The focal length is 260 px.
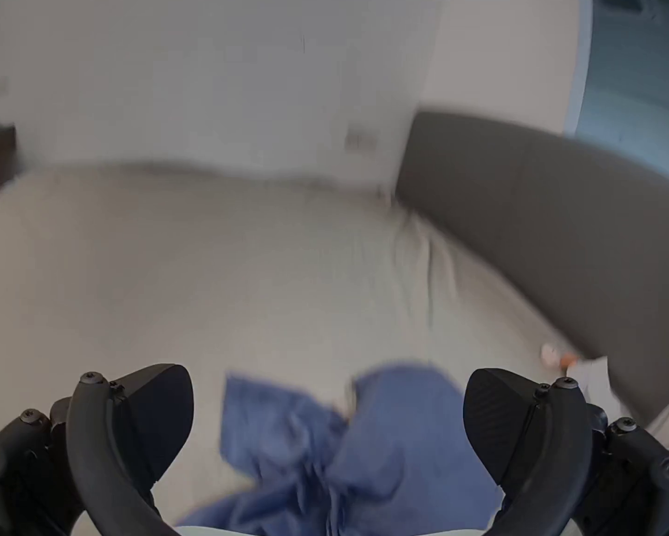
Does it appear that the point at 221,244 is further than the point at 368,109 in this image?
No

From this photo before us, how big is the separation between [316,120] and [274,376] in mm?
1146

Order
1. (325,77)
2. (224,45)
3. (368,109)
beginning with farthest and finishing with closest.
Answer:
(368,109) → (325,77) → (224,45)

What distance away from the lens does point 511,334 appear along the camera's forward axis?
582 mm

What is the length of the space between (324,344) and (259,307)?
5.56 inches

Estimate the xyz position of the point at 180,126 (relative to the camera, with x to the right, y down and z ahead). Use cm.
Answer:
(-70.6, -62.5, 95.1)

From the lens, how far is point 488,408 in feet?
0.247

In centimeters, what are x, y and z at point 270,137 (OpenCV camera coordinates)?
(-29.9, -60.3, 111.2)

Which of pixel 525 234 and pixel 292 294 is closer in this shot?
pixel 292 294

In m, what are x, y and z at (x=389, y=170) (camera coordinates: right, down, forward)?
(0.305, -0.531, 1.370)

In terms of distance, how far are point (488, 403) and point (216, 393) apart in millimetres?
341

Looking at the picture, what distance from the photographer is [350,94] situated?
1.092m

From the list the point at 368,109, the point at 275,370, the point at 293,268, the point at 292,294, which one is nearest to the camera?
the point at 275,370

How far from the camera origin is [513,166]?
67.9 centimetres

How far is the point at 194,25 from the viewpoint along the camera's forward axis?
27.79 inches

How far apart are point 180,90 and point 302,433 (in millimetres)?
1305

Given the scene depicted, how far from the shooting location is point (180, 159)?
1033 mm

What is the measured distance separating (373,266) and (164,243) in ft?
1.859

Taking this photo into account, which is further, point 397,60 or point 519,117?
point 397,60

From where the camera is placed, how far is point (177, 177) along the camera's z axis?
1009 mm

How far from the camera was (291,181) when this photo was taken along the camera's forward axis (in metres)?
1.257

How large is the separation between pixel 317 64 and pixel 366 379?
125.5cm

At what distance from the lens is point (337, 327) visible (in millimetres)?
500
